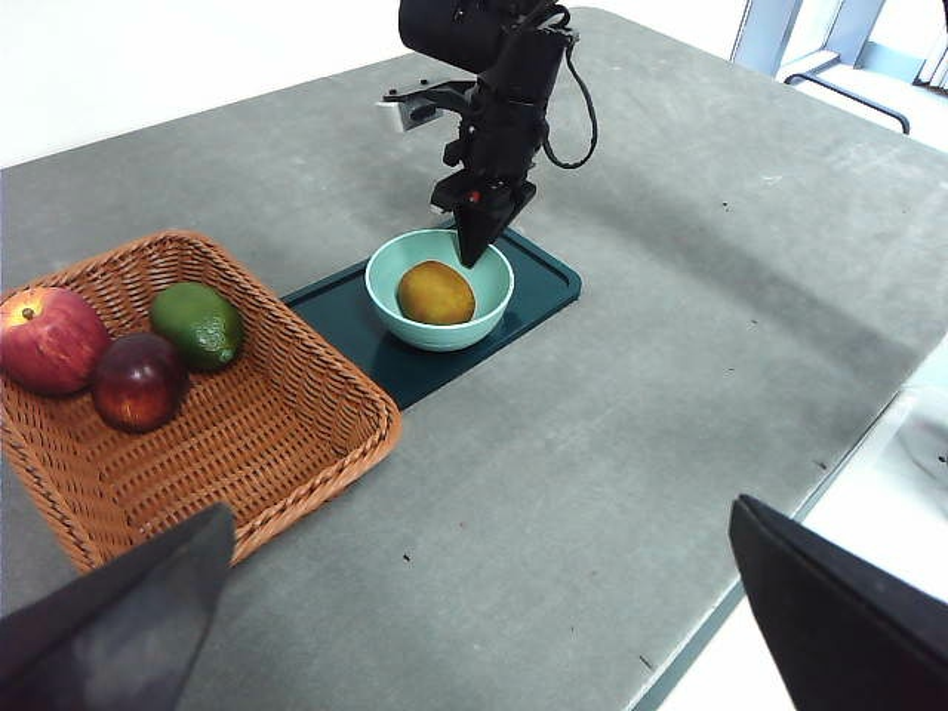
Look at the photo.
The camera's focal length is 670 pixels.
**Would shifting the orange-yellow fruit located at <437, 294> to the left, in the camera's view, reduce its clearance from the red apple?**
yes

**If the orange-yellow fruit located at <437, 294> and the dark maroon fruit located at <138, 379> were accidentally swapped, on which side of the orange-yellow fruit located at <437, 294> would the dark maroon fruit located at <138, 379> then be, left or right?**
right

